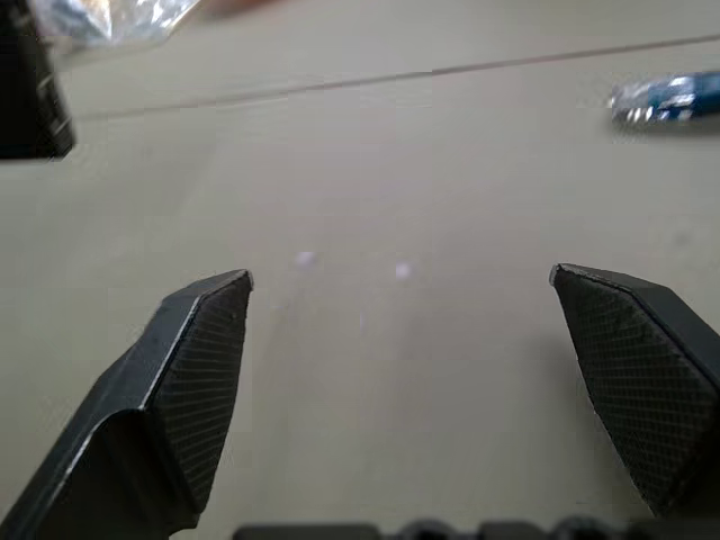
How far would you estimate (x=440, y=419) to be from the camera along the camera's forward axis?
99mm

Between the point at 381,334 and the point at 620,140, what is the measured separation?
10.7 centimetres

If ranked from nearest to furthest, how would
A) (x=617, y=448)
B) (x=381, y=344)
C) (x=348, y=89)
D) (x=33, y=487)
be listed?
(x=33, y=487), (x=617, y=448), (x=381, y=344), (x=348, y=89)

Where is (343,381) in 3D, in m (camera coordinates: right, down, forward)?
(-0.003, 0.028, 0.110)

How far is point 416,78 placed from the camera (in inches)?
8.18

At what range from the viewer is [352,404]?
0.105m

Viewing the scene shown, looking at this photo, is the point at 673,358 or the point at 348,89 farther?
the point at 348,89

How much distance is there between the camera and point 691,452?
6.0cm

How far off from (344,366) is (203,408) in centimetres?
4.9

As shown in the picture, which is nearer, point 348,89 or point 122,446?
point 122,446

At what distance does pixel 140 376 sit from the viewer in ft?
0.198

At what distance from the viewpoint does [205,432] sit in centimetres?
7.0

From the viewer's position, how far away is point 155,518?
6.3 cm

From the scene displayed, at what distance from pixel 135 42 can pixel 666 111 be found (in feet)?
1.154

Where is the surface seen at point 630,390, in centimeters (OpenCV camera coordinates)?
(4.6, 2.0, 7.3)

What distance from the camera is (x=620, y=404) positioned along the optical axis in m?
0.076

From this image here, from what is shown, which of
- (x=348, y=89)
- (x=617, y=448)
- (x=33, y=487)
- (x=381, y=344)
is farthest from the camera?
(x=348, y=89)

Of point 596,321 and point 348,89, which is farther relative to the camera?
point 348,89

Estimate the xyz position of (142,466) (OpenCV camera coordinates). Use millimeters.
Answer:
(-29, 27, 60)

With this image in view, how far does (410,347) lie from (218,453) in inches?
2.20

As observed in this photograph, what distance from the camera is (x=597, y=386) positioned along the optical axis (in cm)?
8.4

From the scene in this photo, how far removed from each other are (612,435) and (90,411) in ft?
0.276
